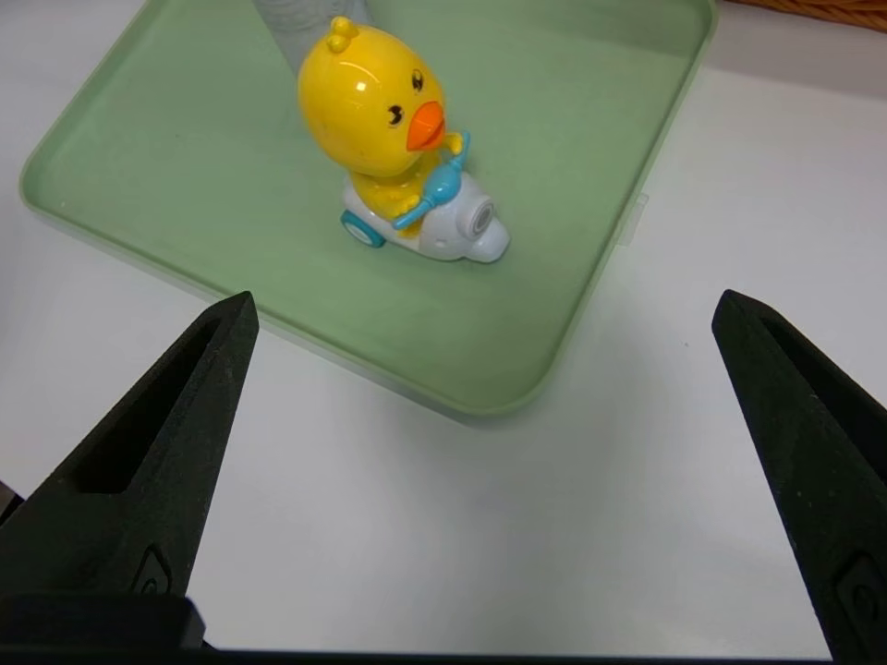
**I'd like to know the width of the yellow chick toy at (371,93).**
68 mm

